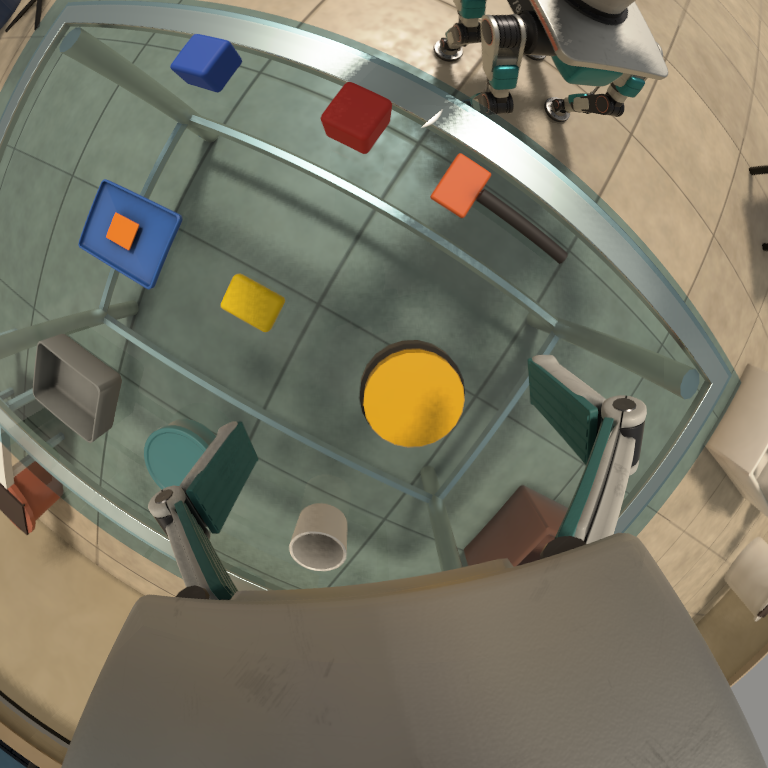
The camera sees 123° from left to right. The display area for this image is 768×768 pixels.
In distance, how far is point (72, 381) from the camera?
362 mm

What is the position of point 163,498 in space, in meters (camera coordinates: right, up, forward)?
(-0.085, -0.044, 0.115)

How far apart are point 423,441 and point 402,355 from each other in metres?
0.093

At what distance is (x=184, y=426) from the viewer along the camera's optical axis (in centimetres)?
36.7

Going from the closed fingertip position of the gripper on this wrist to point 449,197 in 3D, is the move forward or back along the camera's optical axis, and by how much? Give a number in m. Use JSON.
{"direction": "forward", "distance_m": 0.141}

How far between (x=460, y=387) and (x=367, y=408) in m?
0.093

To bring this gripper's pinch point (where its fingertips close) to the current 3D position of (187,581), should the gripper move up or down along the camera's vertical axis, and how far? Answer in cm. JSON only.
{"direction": "down", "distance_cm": 4.5}

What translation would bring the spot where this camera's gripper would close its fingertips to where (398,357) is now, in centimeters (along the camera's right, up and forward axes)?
(1.3, 3.8, 16.1)

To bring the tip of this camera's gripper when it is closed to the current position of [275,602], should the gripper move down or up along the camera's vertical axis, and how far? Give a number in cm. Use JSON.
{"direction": "down", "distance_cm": 2.3}

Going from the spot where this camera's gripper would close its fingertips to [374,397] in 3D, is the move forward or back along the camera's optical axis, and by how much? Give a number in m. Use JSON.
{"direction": "forward", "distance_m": 0.173}

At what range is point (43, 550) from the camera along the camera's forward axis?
125.9cm

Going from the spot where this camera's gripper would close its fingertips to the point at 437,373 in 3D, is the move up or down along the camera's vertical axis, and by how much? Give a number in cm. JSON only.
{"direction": "up", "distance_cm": 2.4}

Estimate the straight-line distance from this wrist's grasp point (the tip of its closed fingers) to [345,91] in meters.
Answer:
0.283

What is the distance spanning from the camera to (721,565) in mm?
1759

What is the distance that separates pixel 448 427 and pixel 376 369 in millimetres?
95

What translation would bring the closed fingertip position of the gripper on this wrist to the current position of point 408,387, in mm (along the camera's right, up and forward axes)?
(23, 10, 170)

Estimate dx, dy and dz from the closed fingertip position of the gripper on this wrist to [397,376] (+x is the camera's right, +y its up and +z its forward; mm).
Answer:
(12, 21, 167)

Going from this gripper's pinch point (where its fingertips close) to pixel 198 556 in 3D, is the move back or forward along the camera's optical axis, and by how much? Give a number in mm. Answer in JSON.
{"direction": "back", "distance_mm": 87}

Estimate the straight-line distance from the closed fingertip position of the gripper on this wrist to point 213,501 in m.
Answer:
0.089

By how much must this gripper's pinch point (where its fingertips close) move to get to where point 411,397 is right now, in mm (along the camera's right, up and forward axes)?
(26, 1, 174)
